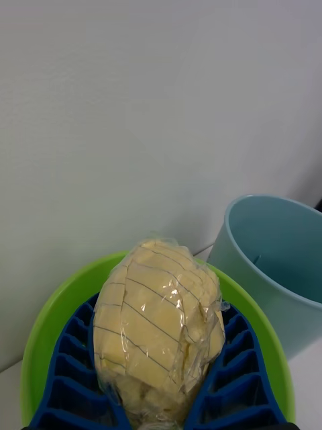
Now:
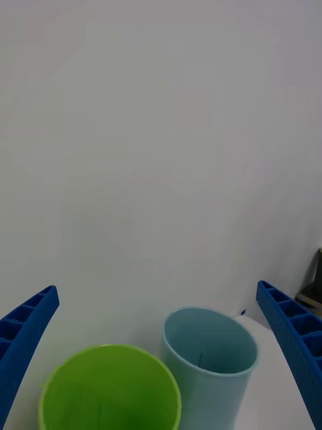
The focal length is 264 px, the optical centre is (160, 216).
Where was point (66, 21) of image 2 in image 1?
out of view
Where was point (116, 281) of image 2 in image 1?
[147, 149]
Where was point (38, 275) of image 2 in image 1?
out of view
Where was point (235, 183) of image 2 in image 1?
out of view
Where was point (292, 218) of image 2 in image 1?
out of view
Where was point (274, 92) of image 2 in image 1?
out of view
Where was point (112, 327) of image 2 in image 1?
[137, 219]
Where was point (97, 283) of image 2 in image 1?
[116, 150]
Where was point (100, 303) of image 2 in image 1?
[120, 183]
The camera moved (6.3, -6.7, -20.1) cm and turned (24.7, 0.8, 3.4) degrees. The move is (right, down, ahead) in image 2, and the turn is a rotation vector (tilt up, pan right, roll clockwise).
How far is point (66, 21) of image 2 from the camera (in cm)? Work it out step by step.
In image 1: out of view, so can't triangulate
Estimated depth ≈ 32.6 cm
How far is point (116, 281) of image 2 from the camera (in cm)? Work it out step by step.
In image 1: (147, 149)
Lens distortion: small
Without the rotation = (147, 149) rotated by (-24.7, -0.8, -3.4) degrees = (143, 266)
Shift in x = 143 - 116 = 27 px
Pixels from centre = 143 - 160 = -17 px
Depth = (focal length × move right - pixels from centre × move ahead) / shift = (264 × 6.3 - (-17) × (-20.1)) / 27 = (1663.2 - 341.7) / 27 = 1321.5 / 27 = 48.9 cm
